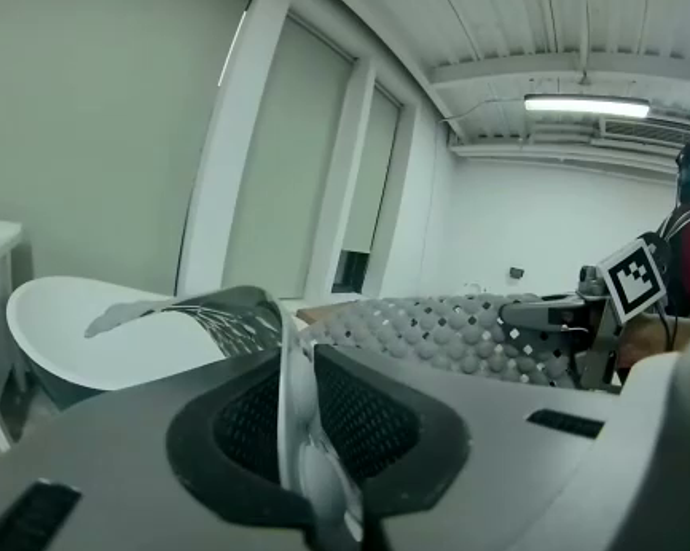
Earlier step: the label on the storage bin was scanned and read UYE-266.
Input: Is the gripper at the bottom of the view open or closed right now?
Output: The gripper looks closed, or nearly so, with thin material pinched between its fingers.
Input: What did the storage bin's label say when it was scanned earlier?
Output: It read UYE-266.
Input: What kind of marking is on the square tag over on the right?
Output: It has a blocky black-and-white pattern, like a fiducial marker.
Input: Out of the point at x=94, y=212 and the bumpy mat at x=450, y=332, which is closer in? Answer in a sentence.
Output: Looking at the point at x=94, y=212 and the bumpy mat at x=450, y=332, the camera sits closer to the bumpy mat at x=450, y=332.
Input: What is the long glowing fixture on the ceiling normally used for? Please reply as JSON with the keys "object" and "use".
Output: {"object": "ceiling light", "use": "lighting up the room"}
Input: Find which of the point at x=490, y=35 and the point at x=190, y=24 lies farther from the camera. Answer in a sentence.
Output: Seen from the camera, of the point at x=490, y=35 and the point at x=190, y=24 the further one is the point at x=490, y=35.
